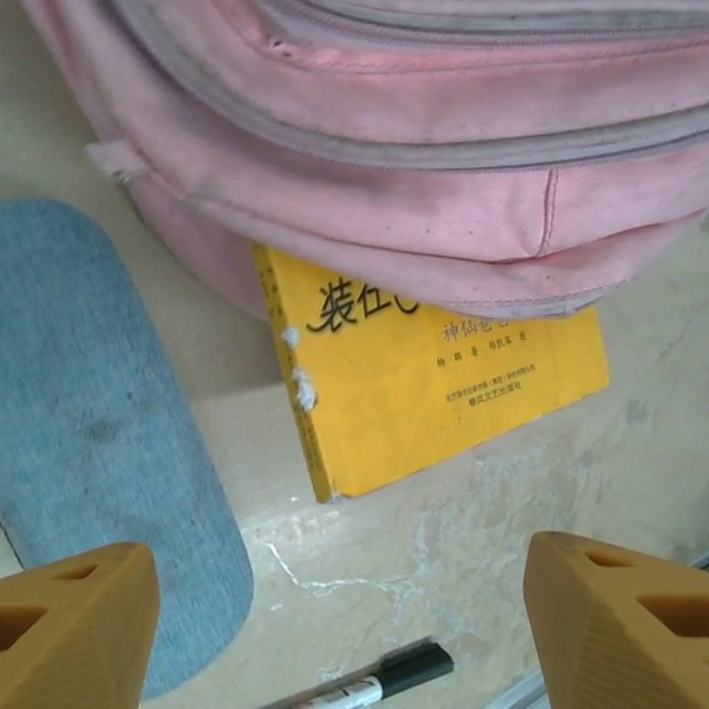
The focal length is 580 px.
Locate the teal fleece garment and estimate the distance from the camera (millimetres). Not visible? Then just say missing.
missing

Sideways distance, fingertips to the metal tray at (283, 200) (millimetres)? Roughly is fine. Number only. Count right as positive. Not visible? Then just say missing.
missing

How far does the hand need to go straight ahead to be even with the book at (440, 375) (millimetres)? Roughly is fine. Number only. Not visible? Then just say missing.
103

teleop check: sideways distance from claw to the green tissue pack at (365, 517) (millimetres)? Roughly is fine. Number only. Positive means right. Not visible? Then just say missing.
missing

